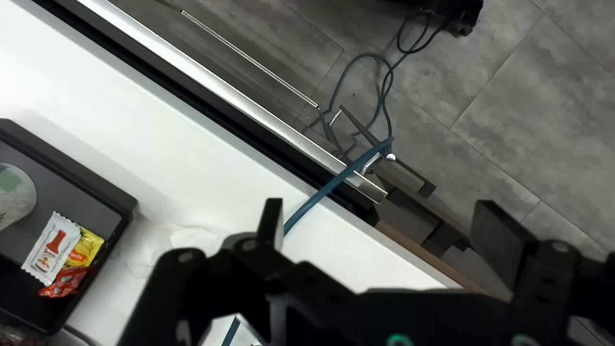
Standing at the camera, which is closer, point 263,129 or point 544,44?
point 263,129

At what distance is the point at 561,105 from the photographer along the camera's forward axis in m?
1.32

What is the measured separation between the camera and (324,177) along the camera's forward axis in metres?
0.46

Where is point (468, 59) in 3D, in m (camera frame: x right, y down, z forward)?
(0.574, -0.418, 1.280)

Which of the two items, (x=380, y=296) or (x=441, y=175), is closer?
(x=380, y=296)

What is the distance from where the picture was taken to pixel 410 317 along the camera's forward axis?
86mm

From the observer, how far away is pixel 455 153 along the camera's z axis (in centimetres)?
138.6

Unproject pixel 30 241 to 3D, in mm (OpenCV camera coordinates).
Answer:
(-341, 83, 432)

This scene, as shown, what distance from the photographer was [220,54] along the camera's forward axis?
1.31 metres

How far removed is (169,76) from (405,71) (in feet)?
3.45

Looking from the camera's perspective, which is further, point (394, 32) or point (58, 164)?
point (394, 32)

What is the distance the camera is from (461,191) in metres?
1.43

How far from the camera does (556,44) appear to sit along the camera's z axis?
1.26 meters

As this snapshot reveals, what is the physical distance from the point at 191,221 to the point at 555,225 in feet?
5.07

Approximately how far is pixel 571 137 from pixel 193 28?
4.859ft

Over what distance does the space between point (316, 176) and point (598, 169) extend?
1.46m

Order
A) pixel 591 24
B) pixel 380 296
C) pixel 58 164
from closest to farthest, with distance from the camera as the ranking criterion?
1. pixel 380 296
2. pixel 58 164
3. pixel 591 24

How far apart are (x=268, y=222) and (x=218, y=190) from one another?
1.023 feet

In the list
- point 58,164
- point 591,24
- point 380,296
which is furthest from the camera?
point 591,24

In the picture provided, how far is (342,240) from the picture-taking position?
43.9cm

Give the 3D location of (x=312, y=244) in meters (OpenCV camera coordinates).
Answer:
(0.002, 0.088, 0.441)

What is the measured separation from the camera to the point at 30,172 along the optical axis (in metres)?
0.41

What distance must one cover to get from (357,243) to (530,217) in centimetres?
132.3
